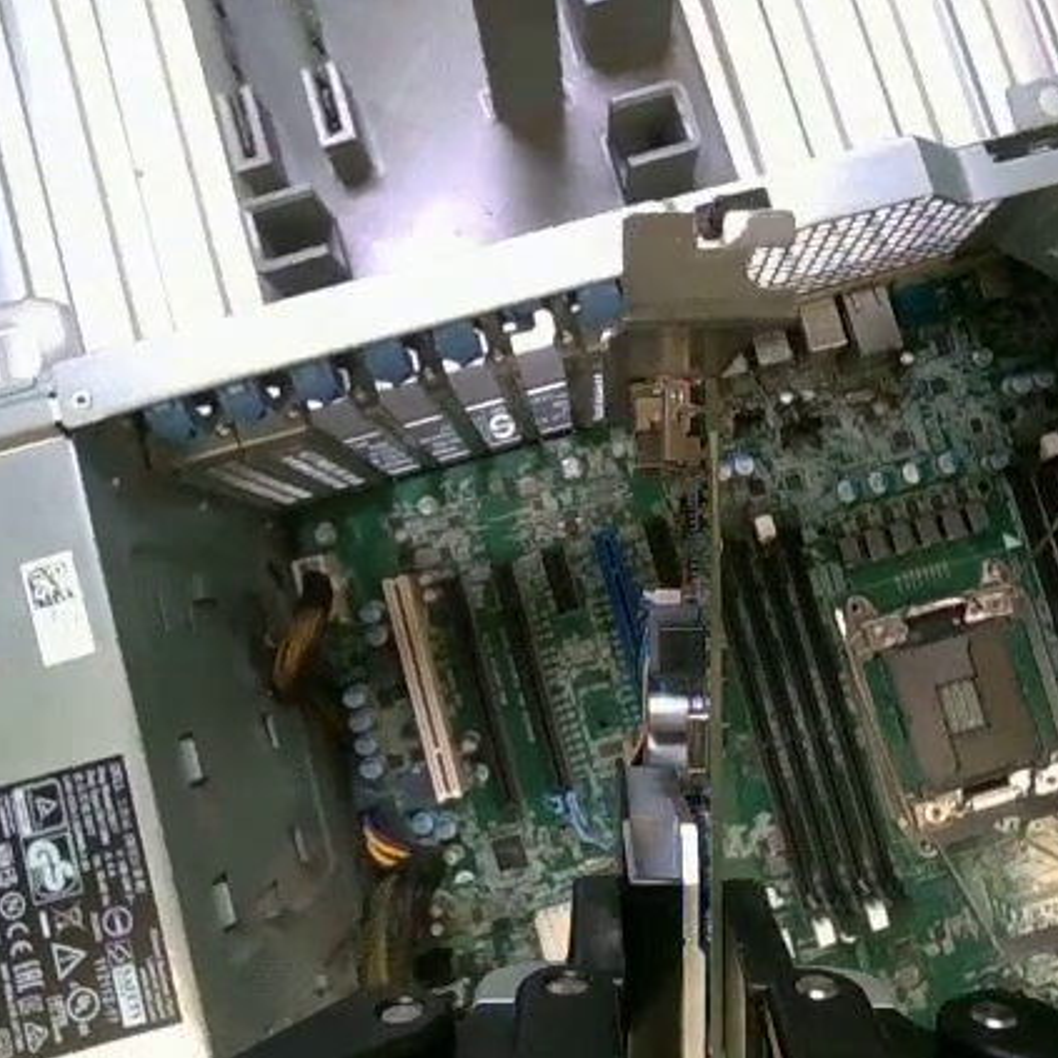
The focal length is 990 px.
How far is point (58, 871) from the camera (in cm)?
23.2
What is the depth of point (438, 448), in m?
0.362
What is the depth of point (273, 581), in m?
0.372
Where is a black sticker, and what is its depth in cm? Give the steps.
Position in the image: (38, 869)
Edges: (18, 783), (77, 1050)
Span in the image = √((77 − 18)² + (1050 − 783)²) = 273 px
Real span ≈ 6.4 cm
Depth = focal length × real span ÷ span in the image = 990 × 6.4 ÷ 273 = 23.2 cm
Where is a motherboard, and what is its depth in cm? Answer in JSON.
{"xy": [969, 794], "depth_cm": 37.3}
